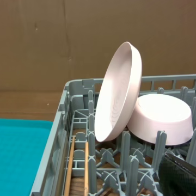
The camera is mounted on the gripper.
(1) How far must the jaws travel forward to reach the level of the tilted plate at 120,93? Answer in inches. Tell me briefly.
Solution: That'd be 9.7 in.
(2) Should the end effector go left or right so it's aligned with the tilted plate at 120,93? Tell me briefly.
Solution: Hmm, right.
